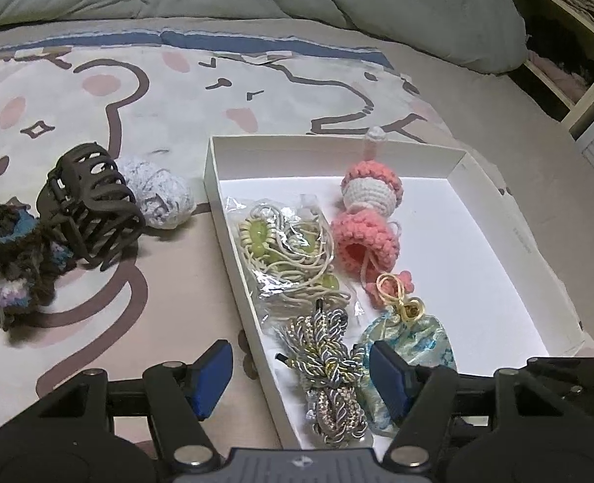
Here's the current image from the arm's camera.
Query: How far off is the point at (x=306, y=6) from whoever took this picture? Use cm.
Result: Roughly 62.9 centimetres
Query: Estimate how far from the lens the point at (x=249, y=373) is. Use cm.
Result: Roughly 22.6 centimetres
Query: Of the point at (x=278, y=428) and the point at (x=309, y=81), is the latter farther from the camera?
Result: Yes
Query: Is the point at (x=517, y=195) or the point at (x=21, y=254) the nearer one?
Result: The point at (x=21, y=254)
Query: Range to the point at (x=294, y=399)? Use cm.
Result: Roughly 22.0 centimetres
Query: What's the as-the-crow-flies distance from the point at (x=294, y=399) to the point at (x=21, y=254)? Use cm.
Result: Roughly 19.1 centimetres
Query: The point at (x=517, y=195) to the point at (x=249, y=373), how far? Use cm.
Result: Roughly 52.6 centimetres
